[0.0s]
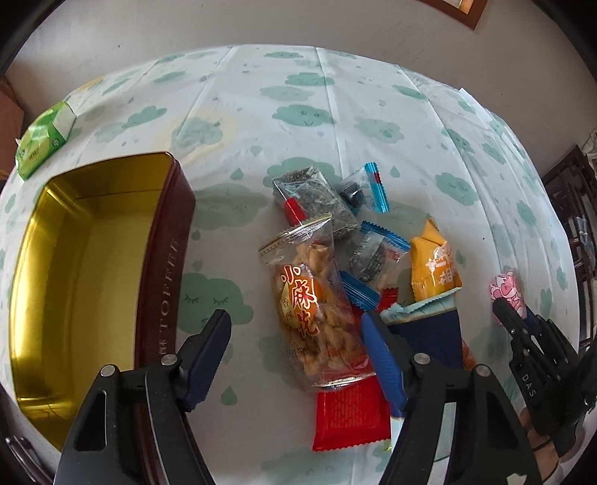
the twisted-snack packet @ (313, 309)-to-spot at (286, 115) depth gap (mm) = 105
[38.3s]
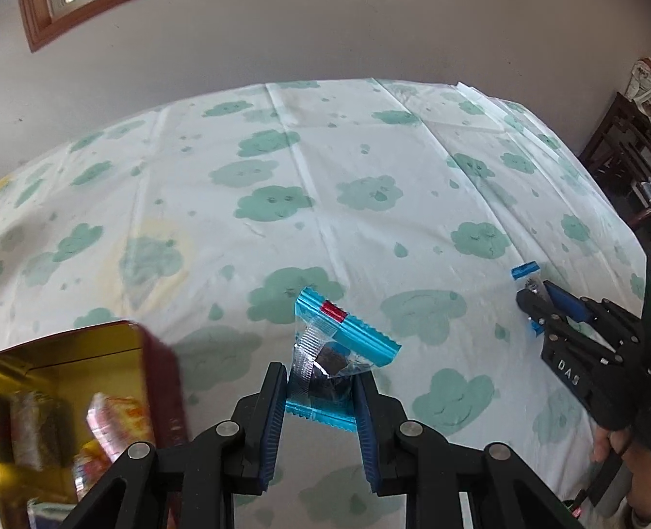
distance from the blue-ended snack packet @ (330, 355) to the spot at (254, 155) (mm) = 254
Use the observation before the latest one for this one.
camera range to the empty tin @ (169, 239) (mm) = 130
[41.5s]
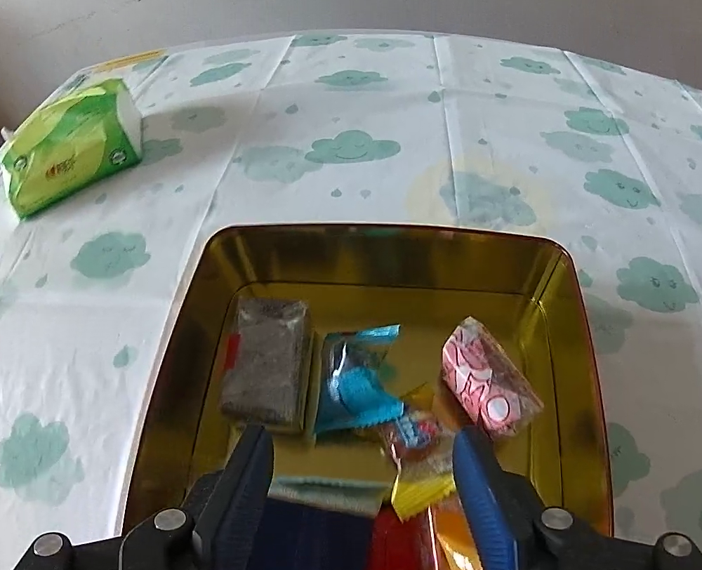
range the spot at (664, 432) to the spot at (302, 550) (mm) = 191
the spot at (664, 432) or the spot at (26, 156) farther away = spot at (26, 156)
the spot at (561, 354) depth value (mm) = 188
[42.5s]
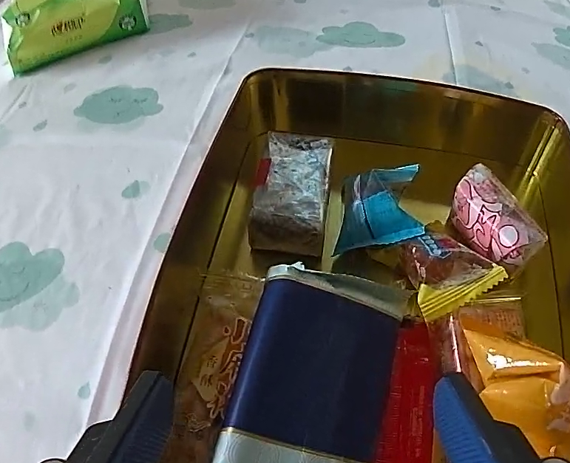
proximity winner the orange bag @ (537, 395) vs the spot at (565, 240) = orange bag @ (537, 395)
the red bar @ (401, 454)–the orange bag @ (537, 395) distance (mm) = 56
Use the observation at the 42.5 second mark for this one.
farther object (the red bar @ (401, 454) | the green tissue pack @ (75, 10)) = green tissue pack
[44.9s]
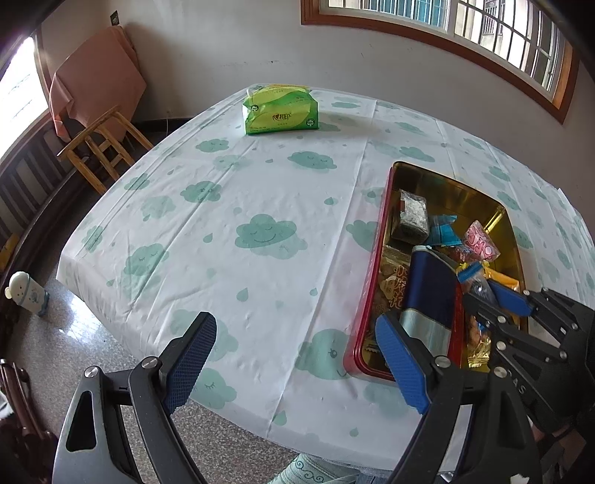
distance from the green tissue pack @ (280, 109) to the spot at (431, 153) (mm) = 288
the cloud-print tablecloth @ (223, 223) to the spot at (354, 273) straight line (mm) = 157
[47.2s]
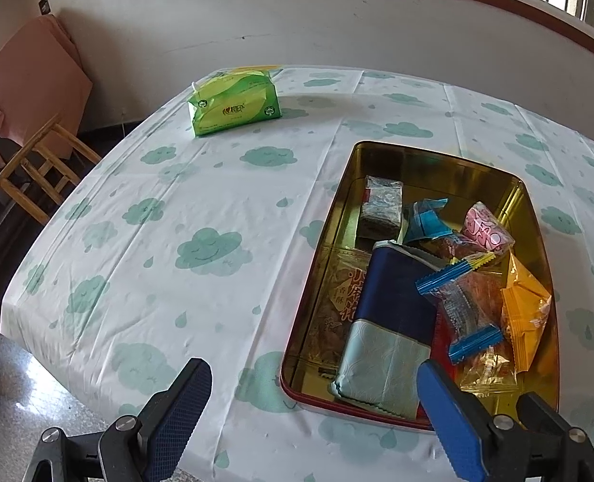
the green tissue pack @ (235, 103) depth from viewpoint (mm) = 392
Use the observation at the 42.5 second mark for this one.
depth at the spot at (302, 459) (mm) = 136
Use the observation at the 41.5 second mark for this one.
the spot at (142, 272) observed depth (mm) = 262
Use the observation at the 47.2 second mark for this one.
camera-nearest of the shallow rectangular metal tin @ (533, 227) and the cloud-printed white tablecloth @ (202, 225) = shallow rectangular metal tin
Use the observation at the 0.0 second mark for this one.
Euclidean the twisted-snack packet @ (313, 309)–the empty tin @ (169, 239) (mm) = 98
